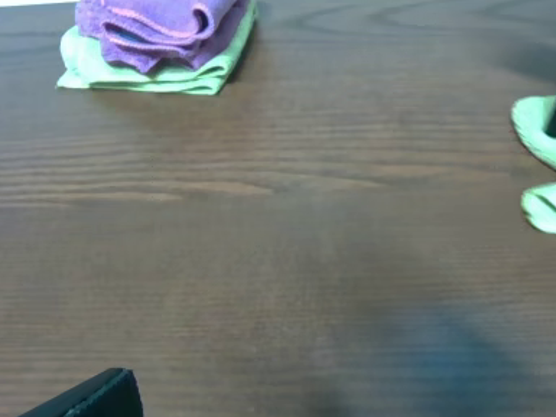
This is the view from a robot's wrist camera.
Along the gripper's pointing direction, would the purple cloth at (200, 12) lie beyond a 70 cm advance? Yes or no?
no
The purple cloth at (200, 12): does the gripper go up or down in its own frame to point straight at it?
up
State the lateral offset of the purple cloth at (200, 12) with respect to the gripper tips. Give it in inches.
left by 4.5 in
